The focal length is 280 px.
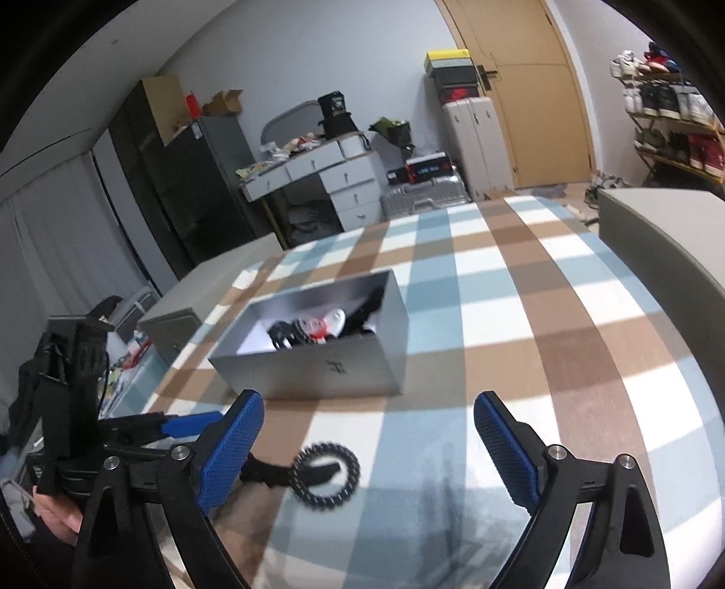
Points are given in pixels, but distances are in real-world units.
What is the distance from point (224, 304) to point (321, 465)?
472 mm

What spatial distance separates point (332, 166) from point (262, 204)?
2.299 ft

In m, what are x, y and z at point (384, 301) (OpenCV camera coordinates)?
(0.010, -0.010, 0.211)

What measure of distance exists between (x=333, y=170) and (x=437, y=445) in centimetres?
172.9

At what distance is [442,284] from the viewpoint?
321 millimetres

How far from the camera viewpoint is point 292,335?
0.262 m

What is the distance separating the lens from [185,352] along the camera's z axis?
420 millimetres

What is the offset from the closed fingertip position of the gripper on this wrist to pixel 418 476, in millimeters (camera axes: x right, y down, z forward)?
(29, 65, 24)

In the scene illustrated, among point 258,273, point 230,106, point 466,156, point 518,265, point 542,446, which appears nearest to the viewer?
point 542,446

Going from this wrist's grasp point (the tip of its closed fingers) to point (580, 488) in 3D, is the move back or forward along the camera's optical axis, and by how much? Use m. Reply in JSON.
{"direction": "back", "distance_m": 0.081}

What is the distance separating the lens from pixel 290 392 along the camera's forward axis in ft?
0.785

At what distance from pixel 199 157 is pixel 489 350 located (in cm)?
226.6

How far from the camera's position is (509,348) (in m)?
0.210

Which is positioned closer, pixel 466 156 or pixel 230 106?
pixel 466 156

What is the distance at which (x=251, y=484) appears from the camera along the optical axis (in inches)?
7.12

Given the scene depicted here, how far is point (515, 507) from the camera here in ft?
0.372

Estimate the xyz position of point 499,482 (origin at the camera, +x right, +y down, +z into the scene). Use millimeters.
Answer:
(76, 98, 130)

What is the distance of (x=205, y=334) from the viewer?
455mm

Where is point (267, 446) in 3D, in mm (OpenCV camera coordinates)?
(-89, 113, 211)

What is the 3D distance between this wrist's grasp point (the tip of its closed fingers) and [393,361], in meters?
0.078

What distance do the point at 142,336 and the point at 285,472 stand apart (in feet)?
3.907

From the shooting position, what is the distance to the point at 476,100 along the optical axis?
1.106 metres

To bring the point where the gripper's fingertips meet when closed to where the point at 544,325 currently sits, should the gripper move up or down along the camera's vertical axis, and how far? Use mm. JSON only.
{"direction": "up", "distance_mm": 27}

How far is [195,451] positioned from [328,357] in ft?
0.451

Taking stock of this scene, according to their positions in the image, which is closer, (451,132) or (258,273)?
(258,273)

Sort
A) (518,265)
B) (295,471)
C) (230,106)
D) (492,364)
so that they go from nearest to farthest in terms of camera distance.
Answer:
(295,471) → (492,364) → (518,265) → (230,106)

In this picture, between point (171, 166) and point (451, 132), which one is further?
point (171, 166)
